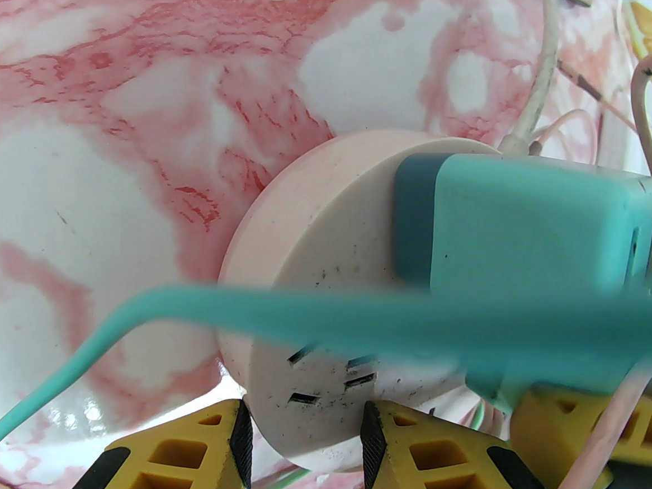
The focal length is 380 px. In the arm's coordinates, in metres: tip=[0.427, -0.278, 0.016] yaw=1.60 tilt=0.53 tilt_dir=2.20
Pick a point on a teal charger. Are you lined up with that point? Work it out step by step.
Teal charger: at (493, 226)
Going straight down, the gripper lands at: (284, 403)
Gap right in the image ≈ 0.020 m
Gap up in the image ≈ 0.051 m
Image right, in the arm's axes = (cos(yaw), sin(yaw)) = (cos(1.60), sin(1.60)) = (-0.029, 1.000)
Image up, in the arm's axes = (-sin(yaw), cos(yaw)) = (-1.000, -0.029)
Move = gap right × image right + gap up × image up = 0.020 × (-0.029, 1.000) + 0.051 × (-1.000, -0.029) = (-0.052, 0.019) m
New position = tip + move = (0.427, -0.278) + (-0.052, 0.019) = (0.375, -0.259) m
Distance to move = √((-0.052)² + 0.019²) = 0.055 m
Lined up (within 0.02 m)? 0.055 ≥ 0.02, so no
